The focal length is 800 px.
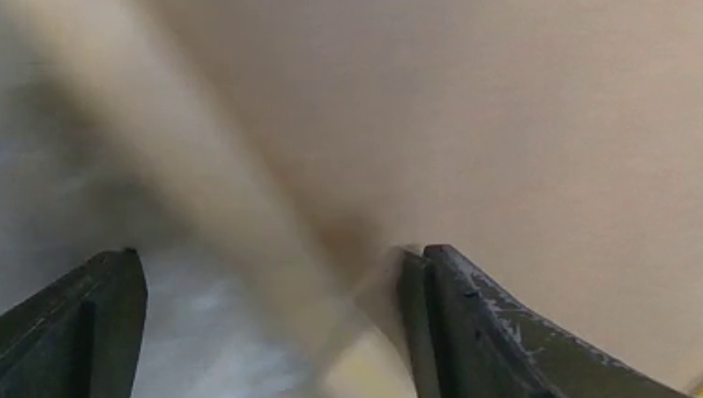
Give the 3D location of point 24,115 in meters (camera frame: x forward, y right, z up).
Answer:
(0.133, -0.056, 0.014)

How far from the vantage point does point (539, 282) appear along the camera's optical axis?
193 millimetres

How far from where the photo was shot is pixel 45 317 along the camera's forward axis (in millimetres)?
106

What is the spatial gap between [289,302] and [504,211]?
5.2cm

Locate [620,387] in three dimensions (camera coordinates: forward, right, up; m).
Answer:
(0.085, 0.028, -0.019)

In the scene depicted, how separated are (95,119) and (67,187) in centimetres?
1.4

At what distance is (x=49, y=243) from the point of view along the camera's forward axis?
0.143m

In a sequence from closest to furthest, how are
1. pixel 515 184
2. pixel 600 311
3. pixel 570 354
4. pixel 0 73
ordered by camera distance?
pixel 570 354 → pixel 0 73 → pixel 515 184 → pixel 600 311

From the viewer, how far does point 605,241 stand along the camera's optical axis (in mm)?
198

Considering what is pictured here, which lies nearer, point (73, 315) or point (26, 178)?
point (73, 315)

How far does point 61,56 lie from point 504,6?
0.286 ft

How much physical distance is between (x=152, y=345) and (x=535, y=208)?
90mm

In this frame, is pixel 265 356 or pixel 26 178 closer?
pixel 26 178

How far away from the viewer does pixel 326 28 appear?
0.485ft

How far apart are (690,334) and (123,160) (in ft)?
0.527

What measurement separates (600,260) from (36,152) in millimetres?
134

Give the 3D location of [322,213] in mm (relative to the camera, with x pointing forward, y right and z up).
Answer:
(162, -6, -3)

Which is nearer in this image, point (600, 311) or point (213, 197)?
point (213, 197)

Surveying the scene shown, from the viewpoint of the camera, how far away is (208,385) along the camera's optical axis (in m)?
0.168

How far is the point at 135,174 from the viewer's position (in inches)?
5.71

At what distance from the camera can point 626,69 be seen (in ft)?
0.593

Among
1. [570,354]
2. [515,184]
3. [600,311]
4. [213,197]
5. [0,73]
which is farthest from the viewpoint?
[600,311]

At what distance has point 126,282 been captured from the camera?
13.6 centimetres
